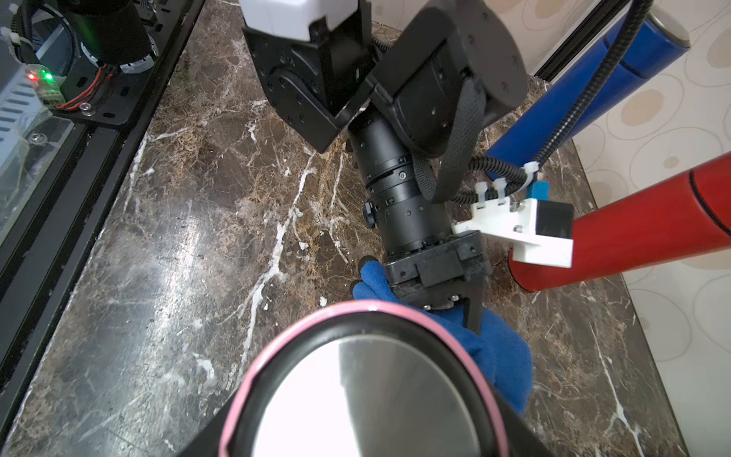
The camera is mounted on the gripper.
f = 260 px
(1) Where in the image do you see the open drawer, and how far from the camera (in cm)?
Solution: I don't see any open drawer in this image.
(2) Give the depth of the surface at (157, 367) relative to the camera. Report lengths in cm. Tell me briefly.
Solution: Maybe 22.1 cm.
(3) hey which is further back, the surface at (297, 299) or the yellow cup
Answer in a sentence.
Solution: I can't see the yellow cup here.
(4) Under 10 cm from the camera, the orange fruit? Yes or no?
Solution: I can't find the orange fruit in this picture.
